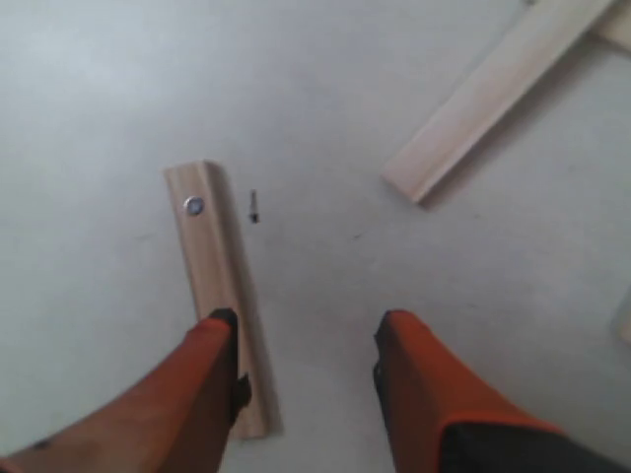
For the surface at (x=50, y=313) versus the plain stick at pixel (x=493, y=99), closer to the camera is the plain stick at pixel (x=493, y=99).
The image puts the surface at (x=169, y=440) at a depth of 65mm.
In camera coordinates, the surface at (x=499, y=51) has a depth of 168mm.
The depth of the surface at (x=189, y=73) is 197mm.
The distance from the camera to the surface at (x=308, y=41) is 188mm.
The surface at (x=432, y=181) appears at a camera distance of 175mm.
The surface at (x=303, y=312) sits 188mm from the camera.
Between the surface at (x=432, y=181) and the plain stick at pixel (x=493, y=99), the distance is 35mm.
